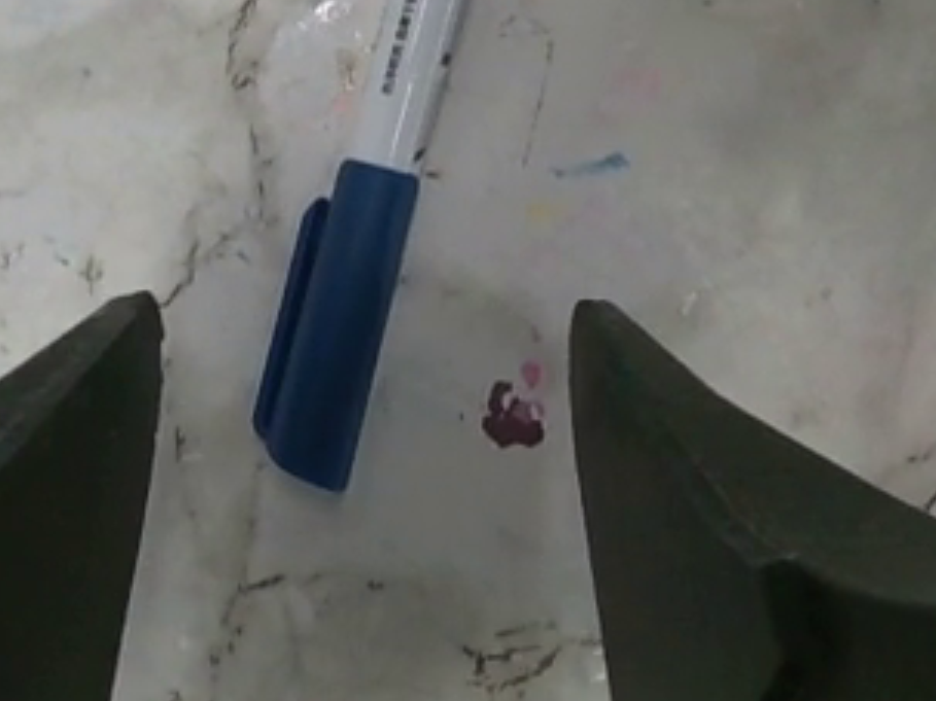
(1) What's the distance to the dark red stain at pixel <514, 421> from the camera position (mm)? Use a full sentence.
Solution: The z-distance from the camera to the dark red stain at pixel <514, 421> is 166 mm.
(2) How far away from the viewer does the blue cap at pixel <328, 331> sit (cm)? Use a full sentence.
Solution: From the lens, the blue cap at pixel <328, 331> is about 15.5 cm away.
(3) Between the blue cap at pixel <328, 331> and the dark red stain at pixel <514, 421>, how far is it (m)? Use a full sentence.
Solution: The distance from the dark red stain at pixel <514, 421> to the blue cap at pixel <328, 331> is 0.030 m.
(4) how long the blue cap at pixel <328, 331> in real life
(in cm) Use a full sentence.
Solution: Lengthwise, the blue cap at pixel <328, 331> comes in at around 4.1 cm.
